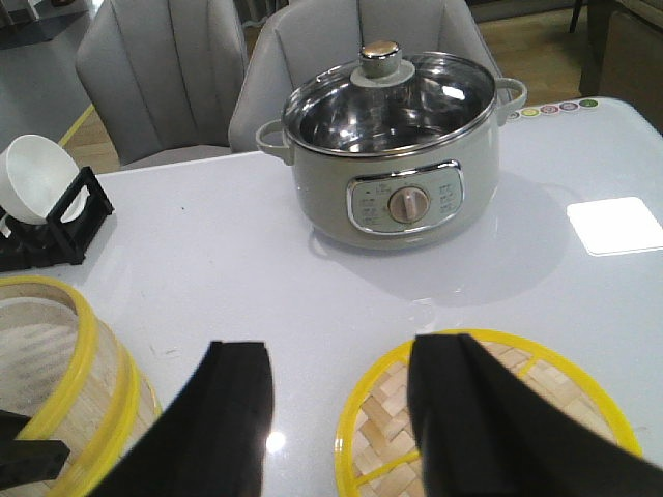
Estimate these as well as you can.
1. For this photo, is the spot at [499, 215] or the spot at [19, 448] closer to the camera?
The spot at [19, 448]
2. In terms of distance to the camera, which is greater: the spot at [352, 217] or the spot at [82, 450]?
The spot at [352, 217]
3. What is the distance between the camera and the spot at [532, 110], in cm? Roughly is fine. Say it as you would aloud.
Seventy-seven centimetres
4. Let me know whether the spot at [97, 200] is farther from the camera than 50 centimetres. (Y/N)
Y
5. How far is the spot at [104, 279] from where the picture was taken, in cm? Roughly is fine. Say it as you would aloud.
Sixty-four centimetres
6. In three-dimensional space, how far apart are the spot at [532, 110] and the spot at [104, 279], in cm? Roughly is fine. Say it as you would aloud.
Sixty-five centimetres
